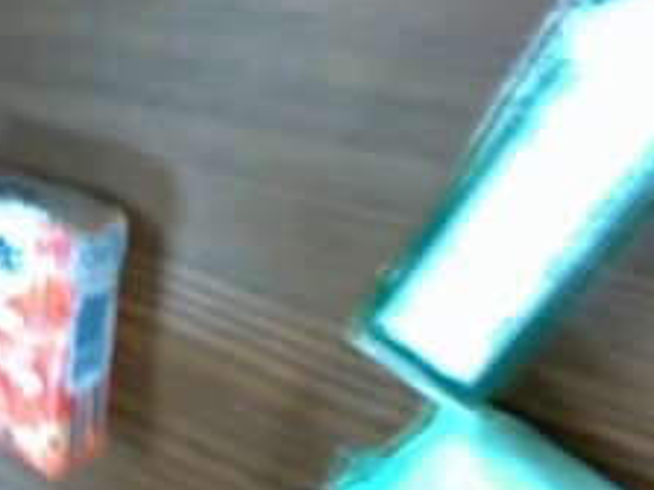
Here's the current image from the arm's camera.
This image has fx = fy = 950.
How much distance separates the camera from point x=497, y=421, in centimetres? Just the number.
20.1
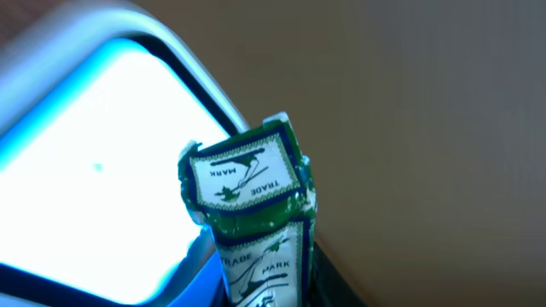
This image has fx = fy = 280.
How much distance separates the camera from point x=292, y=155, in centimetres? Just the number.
6.6
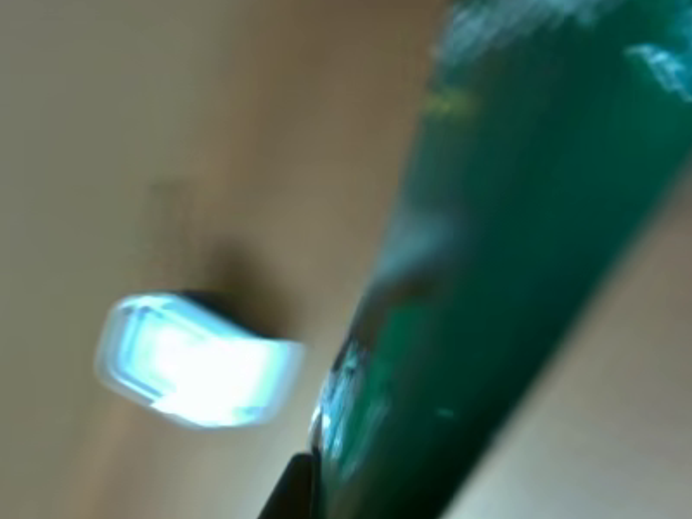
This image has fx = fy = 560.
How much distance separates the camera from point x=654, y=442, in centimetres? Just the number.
36.1
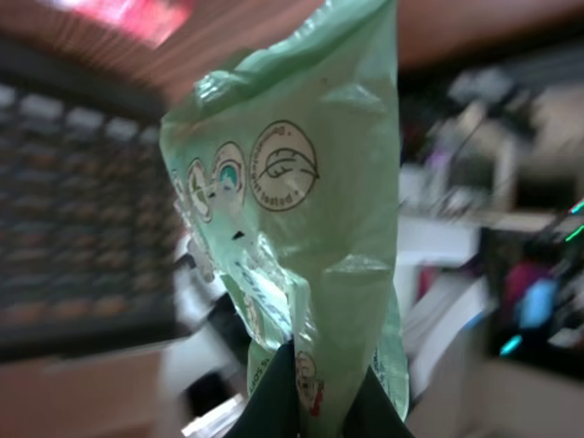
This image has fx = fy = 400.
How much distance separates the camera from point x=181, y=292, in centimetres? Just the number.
45.9
